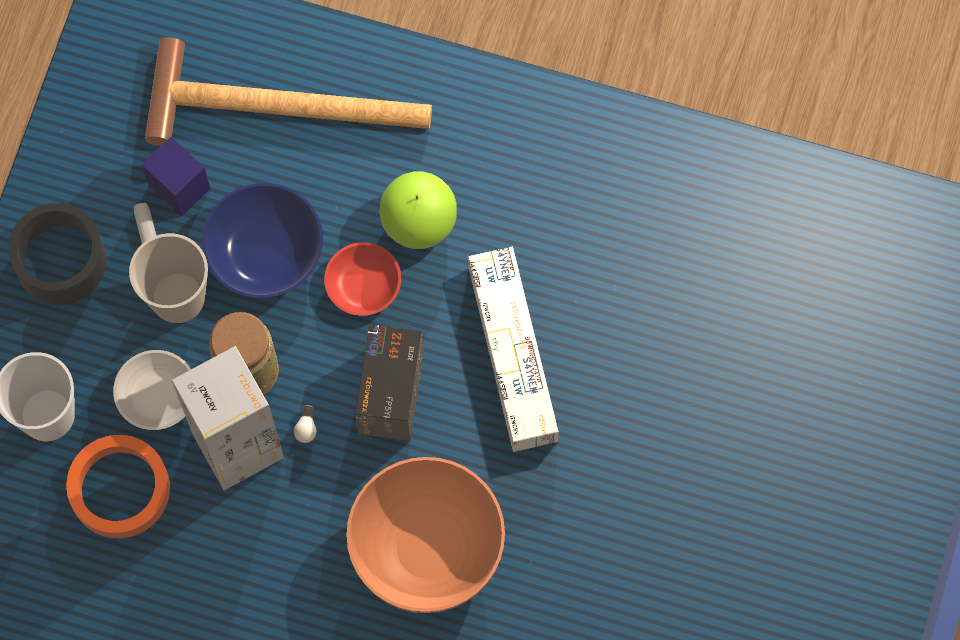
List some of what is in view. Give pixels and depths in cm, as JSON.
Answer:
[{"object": "block", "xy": [176, 176], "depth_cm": 308.2}, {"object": "box", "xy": [513, 349], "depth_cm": 305.0}]

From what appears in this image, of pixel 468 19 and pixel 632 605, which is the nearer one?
pixel 632 605

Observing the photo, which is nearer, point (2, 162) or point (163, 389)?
point (163, 389)

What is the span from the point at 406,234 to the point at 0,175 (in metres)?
1.198

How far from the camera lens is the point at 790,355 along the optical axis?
308.6cm

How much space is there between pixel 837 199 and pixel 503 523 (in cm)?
49.8

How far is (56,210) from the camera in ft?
10.138

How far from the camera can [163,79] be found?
3.154 meters

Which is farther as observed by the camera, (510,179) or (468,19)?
(468,19)

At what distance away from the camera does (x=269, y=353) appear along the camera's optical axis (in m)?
2.995

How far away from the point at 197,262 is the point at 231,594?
0.334 m

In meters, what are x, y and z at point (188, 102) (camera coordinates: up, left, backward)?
(0.224, 0.301, -3.155)

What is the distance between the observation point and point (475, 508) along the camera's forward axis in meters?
3.018

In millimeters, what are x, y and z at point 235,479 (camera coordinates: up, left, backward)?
(-158, 243, -3037)

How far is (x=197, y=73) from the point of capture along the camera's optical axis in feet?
10.446

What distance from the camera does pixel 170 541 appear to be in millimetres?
3037

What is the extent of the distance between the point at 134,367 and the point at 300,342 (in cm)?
16.9

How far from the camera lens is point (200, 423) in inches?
112.84
